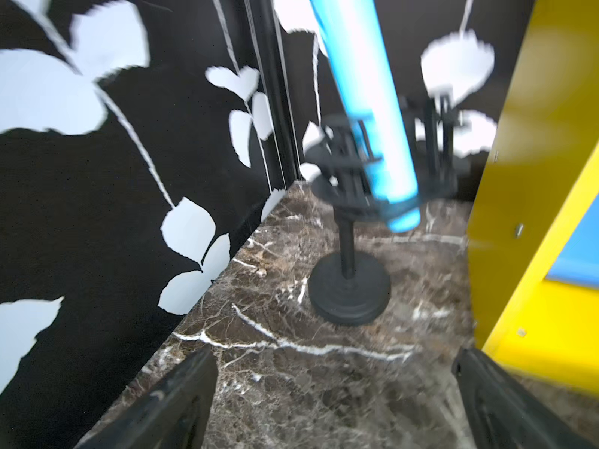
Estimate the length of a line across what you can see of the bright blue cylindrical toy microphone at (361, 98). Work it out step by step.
Physical size ≈ 3.2 cm
Edge pixels: (343, 104), (395, 89)
Apparent size = √((395 - 343)² + (104 - 89)²) = 54 px
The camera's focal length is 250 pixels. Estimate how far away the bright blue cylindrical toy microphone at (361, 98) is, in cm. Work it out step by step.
Distance = focal length × physical size / apparent size = 250 × 3.2 / 54 = 14.8 cm
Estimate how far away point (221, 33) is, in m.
0.36
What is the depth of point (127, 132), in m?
0.27
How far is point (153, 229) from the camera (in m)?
0.31
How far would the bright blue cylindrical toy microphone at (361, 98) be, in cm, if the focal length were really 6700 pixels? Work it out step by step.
Distance = focal length × physical size / apparent size = 6700 × 3.2 / 54 = 397.0 cm
